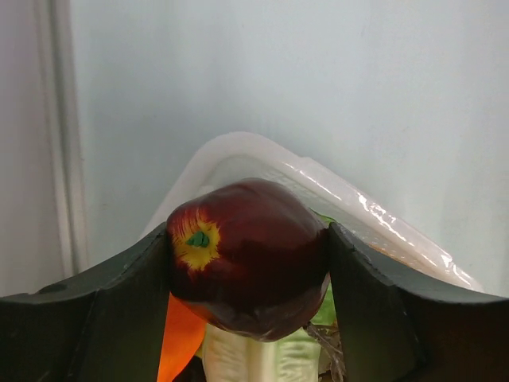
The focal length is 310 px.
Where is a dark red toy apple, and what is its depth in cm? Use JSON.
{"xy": [246, 255], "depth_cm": 11.6}
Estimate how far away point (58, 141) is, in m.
0.270
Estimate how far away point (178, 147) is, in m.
0.286
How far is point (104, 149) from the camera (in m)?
0.276
